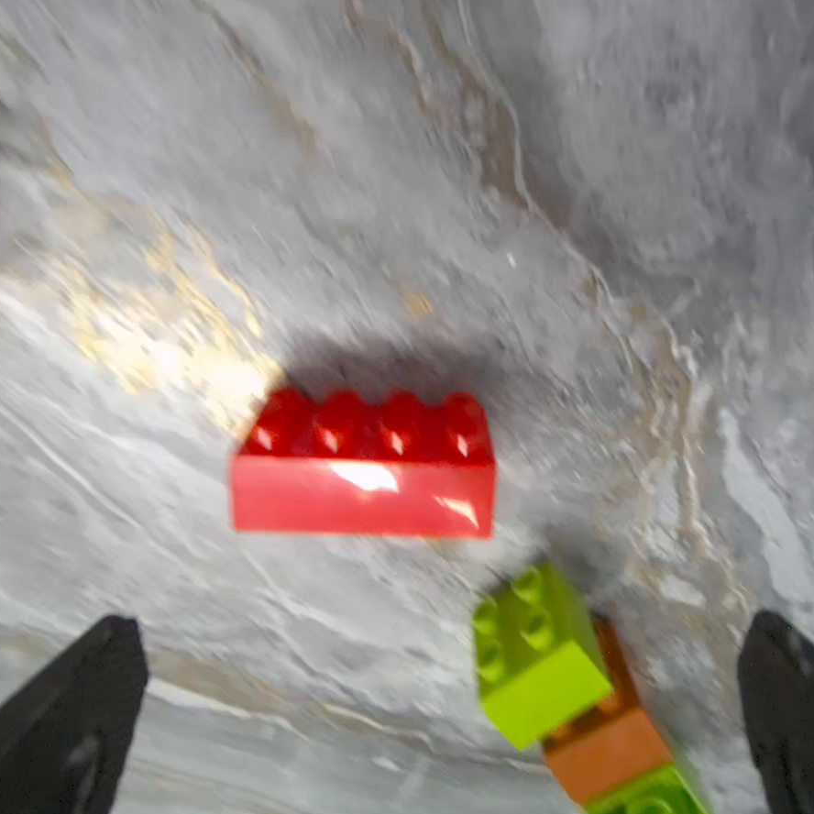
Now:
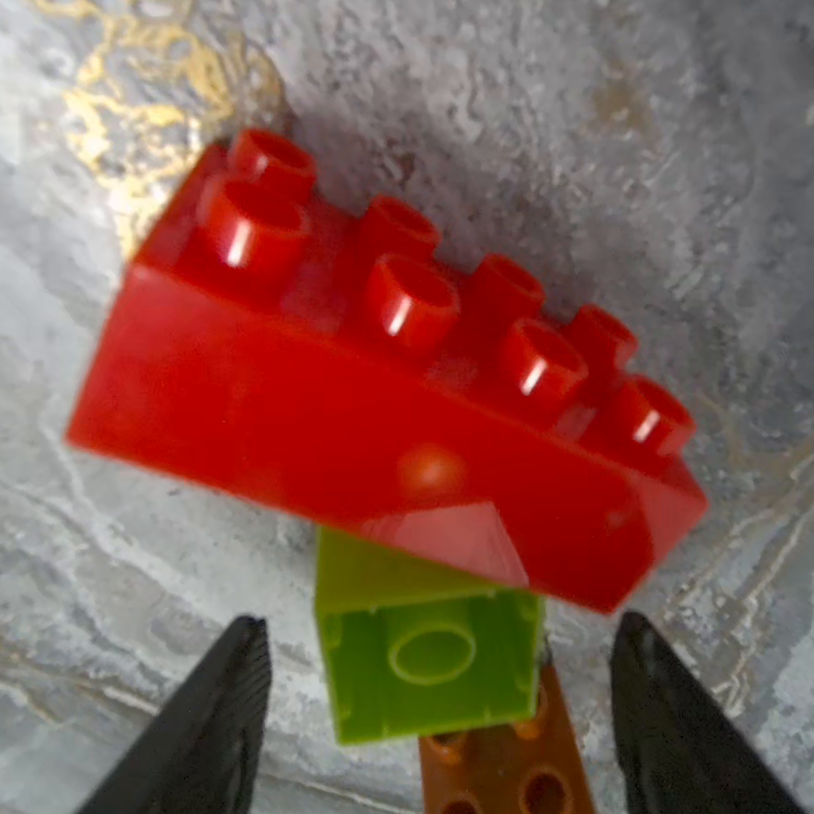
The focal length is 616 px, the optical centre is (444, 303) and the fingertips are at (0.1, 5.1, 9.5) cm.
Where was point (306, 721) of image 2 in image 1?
[448, 703]
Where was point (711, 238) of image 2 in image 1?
[503, 336]
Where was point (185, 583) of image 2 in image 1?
[338, 621]
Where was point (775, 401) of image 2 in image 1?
[604, 395]
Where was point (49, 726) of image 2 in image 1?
[305, 742]
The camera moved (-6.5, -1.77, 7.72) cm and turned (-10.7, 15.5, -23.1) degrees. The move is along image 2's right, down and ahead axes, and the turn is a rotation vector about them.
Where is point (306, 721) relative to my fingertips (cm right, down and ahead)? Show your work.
In image 1: (448, 703)
Lens distortion: small
Without the rotation = (448, 703) rotated by (10.7, -15.5, 23.1) degrees = (156, 517)
Parallax in y = 517 - 721 = -204 px
Pixels from centre = 517 - 303 = 214 px
Depth = (focal length * move down - pixels from centre * move ahead) / parallax = (616 * (-1.77) - 214 * 7.72) / (-204) = (-1090.32 - 1652.08) / (-204) = -2742.4 / (-204) = 13.4 cm
Right of the camera ≈ -3.0 cm
Down from the camera ≈ 8.5 cm
From the fingertips = (right, down, depth) - fingertips = (-3.0, 8.5, 13.4) - (0.1, 5.1, 9.5) = (-3.1, 3.4, 3.9) cm
Between the fingers? no
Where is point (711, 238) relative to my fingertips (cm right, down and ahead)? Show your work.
In image 1: (503, 336)
Lens distortion: small
Without the rotation = (503, 336) rotated by (10.7, -15.5, 23.1) degrees = (344, 210)
Parallax in x = 344 - 711 = -367 px
Pixels from centre = 344 - 444 = -100 px
Depth = (focal length * move right - pixels from centre * move ahead) / parallax = (616 * (-6.5) - (-100) * 7.72) / (-367) = (-4004 - (-772)) / (-367) = -3232 / (-367) = 8.8 cm
Right of the camera = (x - centre x) * depth / focal length = (711 - 444) * 8.8 / 616 = 3.8 cm
Down from the camera = (y - centre y) * depth / focal length = (238 - 303) * 8.8 / 616 = -0.9 cm
From the fingertips = (right, down, depth) - fingertips = (3.8, -0.9, 8.8) - (0.1, 5.1, 9.5) = (3.7, -6.0, -0.7) cm
Between the fingers? no
